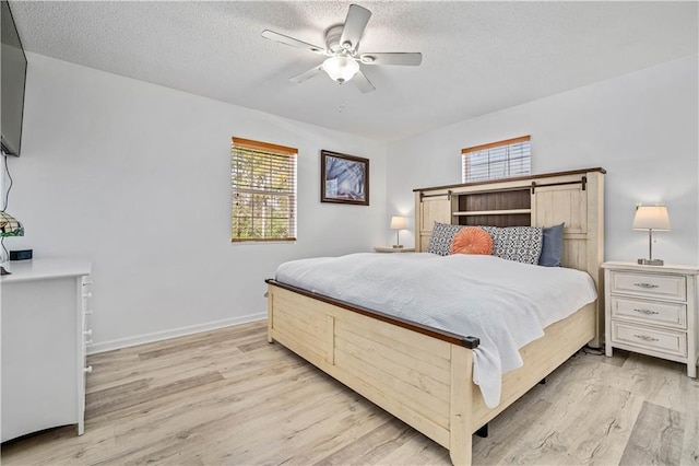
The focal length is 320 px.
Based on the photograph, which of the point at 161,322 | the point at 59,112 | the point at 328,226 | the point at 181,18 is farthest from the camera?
the point at 328,226

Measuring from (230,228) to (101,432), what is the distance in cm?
225

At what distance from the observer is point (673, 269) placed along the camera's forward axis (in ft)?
7.85

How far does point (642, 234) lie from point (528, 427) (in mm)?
2226

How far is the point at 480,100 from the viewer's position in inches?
139

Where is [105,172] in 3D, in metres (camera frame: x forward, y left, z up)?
(2.92, 2.20, 0.55)

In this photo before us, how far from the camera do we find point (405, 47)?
97.7 inches

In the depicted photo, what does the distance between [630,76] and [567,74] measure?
1.85ft

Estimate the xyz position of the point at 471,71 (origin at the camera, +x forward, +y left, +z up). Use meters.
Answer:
(2.88, -1.08, 1.43)

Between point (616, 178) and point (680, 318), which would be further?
point (616, 178)

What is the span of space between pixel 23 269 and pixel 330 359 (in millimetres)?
1830

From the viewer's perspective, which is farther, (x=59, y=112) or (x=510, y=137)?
(x=510, y=137)

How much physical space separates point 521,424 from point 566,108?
3.06m

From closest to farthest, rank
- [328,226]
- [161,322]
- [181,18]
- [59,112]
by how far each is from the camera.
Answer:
[181,18], [59,112], [161,322], [328,226]

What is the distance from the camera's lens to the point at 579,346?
2588mm

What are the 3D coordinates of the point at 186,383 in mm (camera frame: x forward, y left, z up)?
(2293, 1153, -1060)

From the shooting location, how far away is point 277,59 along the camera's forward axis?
8.80 ft

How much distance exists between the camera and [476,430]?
1572 mm

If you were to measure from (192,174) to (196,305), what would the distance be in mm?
1378

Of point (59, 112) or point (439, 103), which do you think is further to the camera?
point (439, 103)

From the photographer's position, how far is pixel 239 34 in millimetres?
2336

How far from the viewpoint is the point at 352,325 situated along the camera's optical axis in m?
2.07

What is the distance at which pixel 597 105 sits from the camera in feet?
10.2
